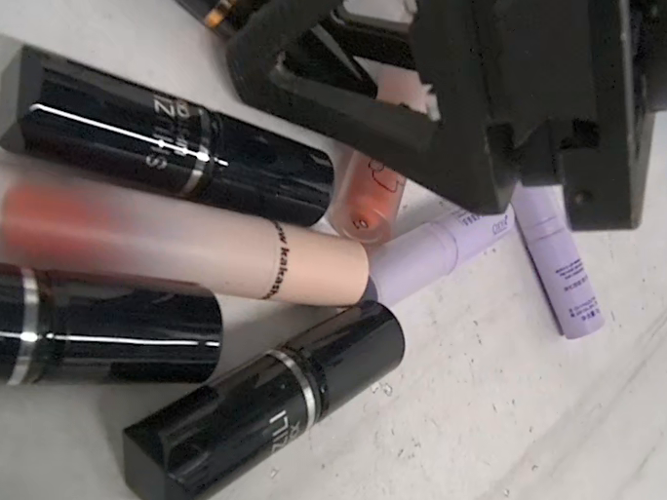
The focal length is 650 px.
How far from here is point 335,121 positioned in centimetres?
16.2

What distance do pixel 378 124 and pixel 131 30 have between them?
0.210 feet

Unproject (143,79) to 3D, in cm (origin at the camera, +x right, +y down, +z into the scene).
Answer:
(-4.5, -3.7, 16.2)

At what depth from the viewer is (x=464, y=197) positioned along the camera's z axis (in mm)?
147

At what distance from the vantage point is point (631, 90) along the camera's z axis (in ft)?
0.39

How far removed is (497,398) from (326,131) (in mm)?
114

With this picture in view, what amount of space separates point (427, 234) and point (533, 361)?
3.13 inches

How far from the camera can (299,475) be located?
0.530 ft

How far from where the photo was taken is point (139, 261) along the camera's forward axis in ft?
0.45

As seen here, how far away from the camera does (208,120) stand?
0.500ft

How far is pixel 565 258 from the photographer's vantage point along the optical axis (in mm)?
259

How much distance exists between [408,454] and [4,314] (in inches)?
4.72

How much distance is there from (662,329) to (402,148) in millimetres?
251

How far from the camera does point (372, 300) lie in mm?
178

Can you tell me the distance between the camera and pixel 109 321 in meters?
0.12

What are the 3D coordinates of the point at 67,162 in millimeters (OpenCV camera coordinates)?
(-54, -16, 138)

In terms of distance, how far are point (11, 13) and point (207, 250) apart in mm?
62

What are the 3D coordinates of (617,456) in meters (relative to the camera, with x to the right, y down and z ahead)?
(0.122, 0.084, 0.272)
